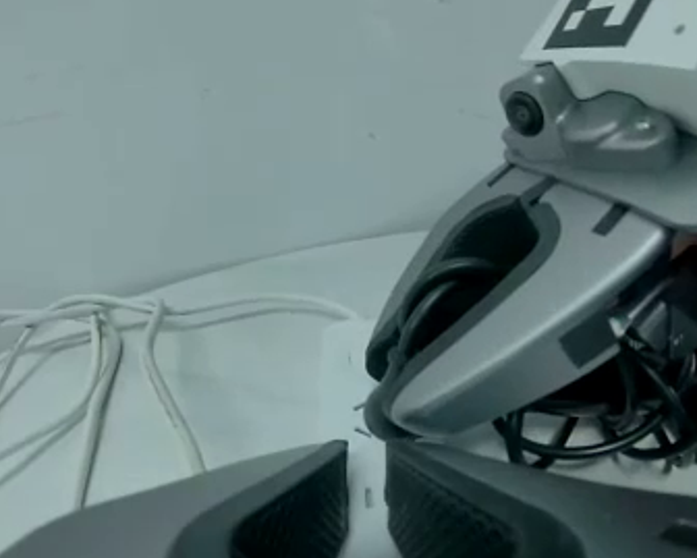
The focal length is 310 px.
A string stretched from the spot at column 461, row 384 to the spot at column 335, row 214 would measure three hundred fifteen millimetres.
The spot at column 347, row 28 appears at a camera distance of two hundred eighty-nine millimetres.
In the comparison between the spot at column 258, row 330 and the spot at column 388, row 117, the closer to the camera is the spot at column 258, row 330.
The camera is separated from the spot at column 335, row 214 by three hundred seventy-six millimetres.
